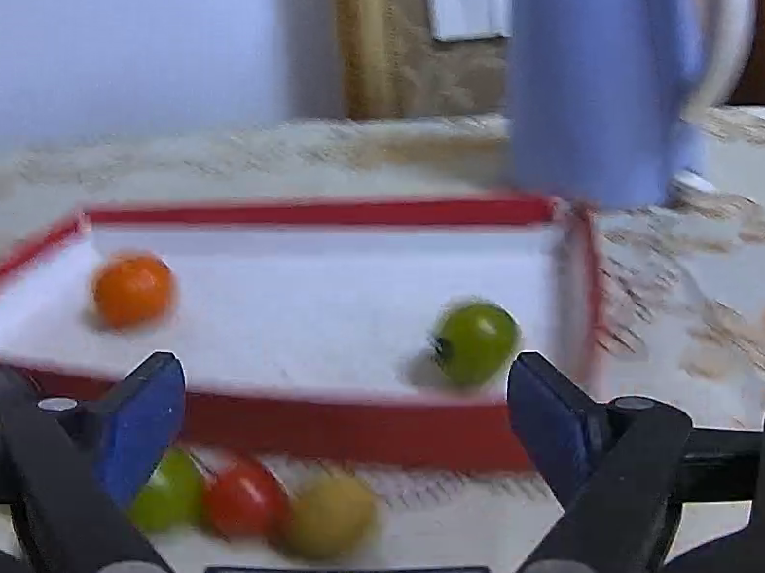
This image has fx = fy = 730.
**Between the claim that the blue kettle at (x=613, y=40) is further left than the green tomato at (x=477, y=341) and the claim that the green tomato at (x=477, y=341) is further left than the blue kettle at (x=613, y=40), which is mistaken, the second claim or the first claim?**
the first claim

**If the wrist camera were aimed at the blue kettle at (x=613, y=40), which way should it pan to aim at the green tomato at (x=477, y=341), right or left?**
left

